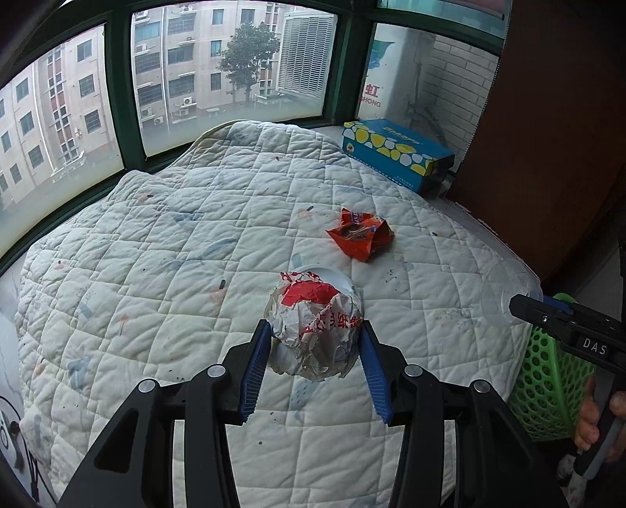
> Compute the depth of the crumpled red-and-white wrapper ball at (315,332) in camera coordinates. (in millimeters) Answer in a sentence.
I'd say 96 mm.
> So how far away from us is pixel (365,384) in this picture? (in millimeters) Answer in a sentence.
The camera is 210 mm from pixel (365,384).
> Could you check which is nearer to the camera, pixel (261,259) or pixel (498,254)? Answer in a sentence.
Pixel (261,259) sits closer.
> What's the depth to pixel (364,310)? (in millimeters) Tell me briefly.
Approximately 265 mm.
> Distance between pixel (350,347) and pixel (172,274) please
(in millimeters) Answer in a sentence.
The distance is about 252 mm.
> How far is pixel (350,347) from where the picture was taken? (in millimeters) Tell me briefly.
Close to 104 mm.
